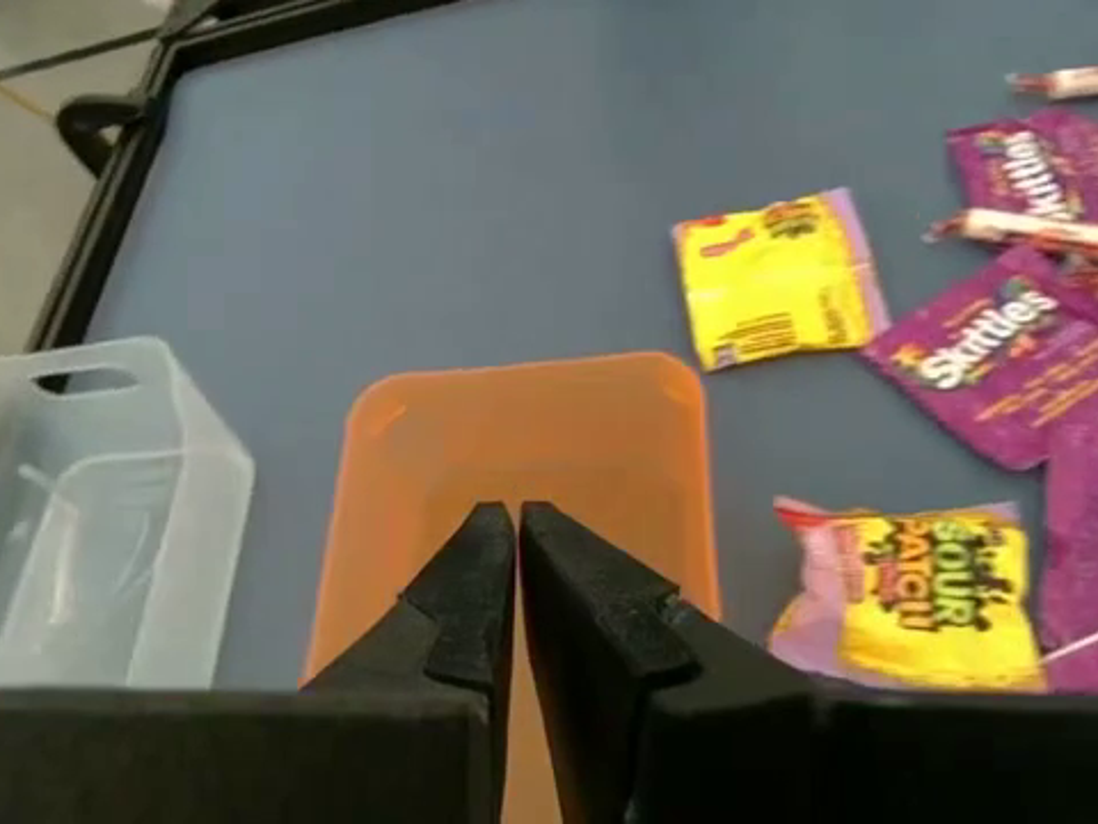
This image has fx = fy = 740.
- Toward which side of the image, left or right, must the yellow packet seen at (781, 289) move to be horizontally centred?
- Left.
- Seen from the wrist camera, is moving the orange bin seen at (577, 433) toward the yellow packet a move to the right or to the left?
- Right.
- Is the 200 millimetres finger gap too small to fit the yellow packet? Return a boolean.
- False
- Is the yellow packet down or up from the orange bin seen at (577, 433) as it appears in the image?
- Up.
